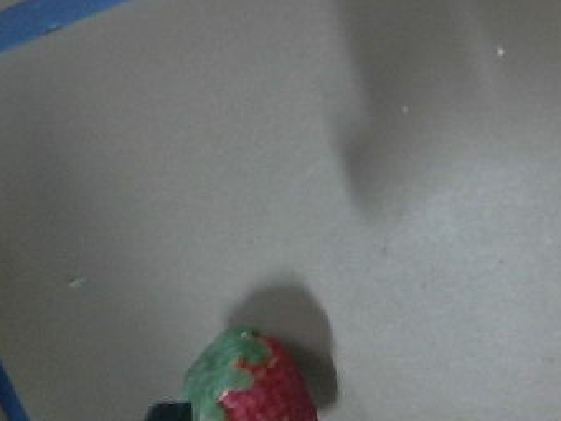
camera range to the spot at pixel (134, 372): 237 mm.
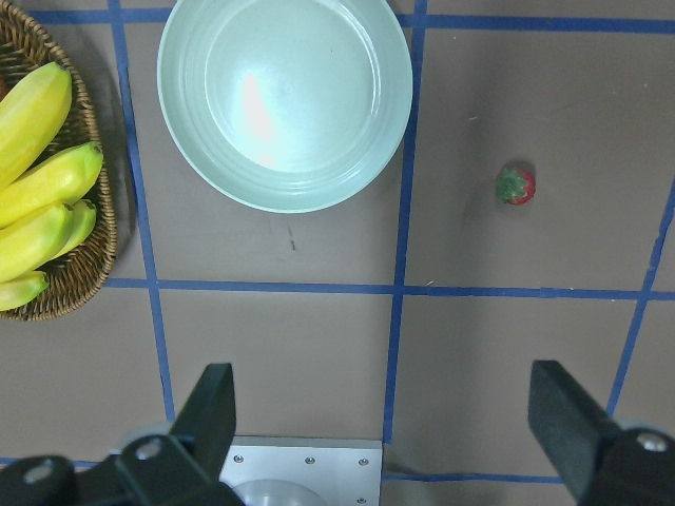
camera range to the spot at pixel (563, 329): 491 mm.
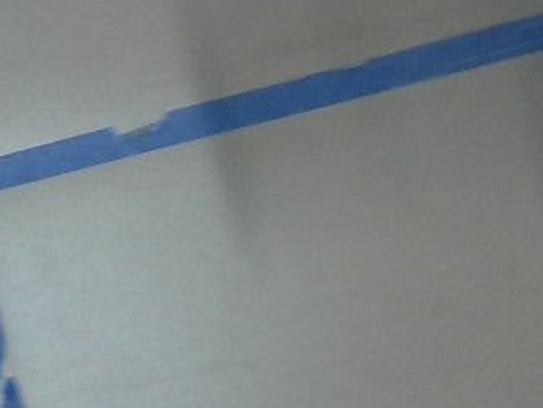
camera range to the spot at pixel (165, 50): 225 mm.
